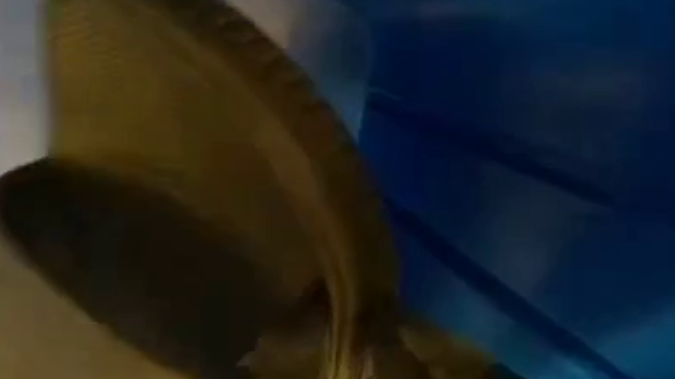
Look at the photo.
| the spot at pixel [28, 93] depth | 18.7cm |
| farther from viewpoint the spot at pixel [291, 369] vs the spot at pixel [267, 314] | the spot at pixel [267, 314] |
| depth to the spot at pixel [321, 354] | 7.9cm |
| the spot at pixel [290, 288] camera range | 11.5cm |
